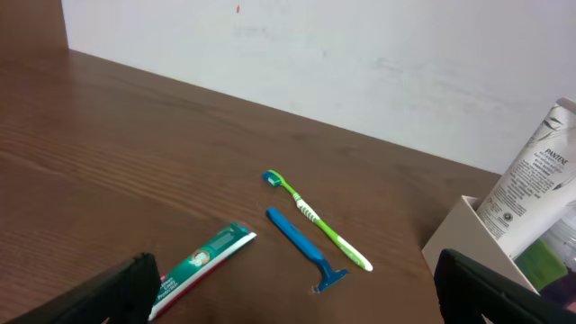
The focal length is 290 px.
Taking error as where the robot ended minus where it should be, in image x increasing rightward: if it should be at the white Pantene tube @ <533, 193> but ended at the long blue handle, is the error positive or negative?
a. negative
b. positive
a
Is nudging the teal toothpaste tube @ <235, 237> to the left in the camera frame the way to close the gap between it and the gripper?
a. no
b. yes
a
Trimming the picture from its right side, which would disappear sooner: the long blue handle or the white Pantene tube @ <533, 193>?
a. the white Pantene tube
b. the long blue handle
a
